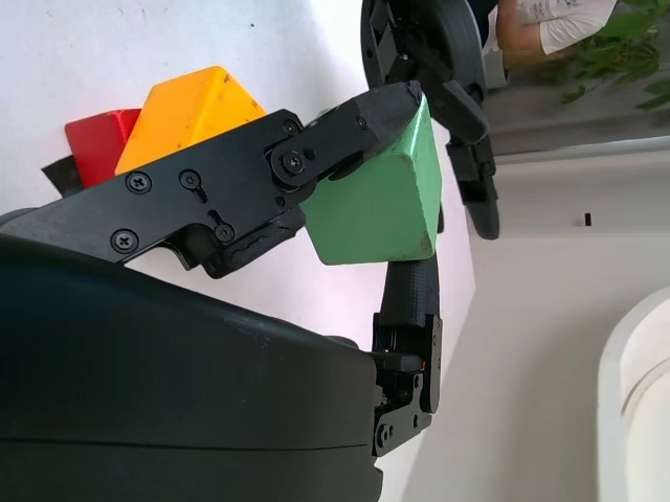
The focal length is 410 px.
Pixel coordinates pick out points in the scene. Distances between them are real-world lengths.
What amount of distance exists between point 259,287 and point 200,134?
0.183m

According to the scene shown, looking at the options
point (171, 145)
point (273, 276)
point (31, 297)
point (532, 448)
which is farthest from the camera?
point (532, 448)

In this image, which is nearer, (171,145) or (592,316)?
(171,145)

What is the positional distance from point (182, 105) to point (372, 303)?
37.1 centimetres

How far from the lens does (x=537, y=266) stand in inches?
40.41

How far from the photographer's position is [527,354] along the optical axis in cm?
81.3

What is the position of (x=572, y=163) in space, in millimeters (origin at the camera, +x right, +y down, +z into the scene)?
(876, -341, 1567)

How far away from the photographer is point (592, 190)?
1.366 metres

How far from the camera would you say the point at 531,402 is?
0.724 m

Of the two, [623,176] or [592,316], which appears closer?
[592,316]

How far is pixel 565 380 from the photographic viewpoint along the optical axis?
74.2cm

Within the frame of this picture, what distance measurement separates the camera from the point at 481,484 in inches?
25.20

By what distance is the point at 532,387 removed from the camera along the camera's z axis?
2.450 ft

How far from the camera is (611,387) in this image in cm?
60.9

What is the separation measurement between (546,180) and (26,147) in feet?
5.251

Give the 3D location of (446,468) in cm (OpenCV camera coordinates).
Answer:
(16.8, 35.4, 67.0)

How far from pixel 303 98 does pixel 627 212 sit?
1196 millimetres

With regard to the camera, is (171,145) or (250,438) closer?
(250,438)

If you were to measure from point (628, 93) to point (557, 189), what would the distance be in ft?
2.136

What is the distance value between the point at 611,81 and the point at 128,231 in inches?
81.19

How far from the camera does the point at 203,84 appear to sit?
6.67 inches

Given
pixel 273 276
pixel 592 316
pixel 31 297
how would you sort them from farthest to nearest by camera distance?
pixel 592 316 → pixel 273 276 → pixel 31 297

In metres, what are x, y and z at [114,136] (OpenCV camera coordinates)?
(-0.102, -0.051, 0.181)
